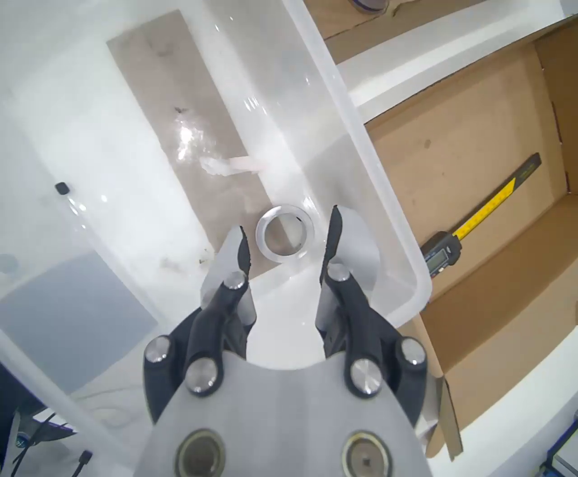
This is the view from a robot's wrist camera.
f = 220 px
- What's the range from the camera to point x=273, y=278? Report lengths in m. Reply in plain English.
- It's roughly 0.201 m from the lens.
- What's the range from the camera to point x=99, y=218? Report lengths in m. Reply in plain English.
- Depth: 0.163 m.
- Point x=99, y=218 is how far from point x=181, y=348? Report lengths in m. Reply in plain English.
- Close to 0.154 m.
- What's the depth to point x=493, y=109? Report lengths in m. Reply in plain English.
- About 0.213 m.
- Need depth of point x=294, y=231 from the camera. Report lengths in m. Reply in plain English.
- Estimated at 0.194 m.
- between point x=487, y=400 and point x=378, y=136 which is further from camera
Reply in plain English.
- Point x=487, y=400 is the more distant one.
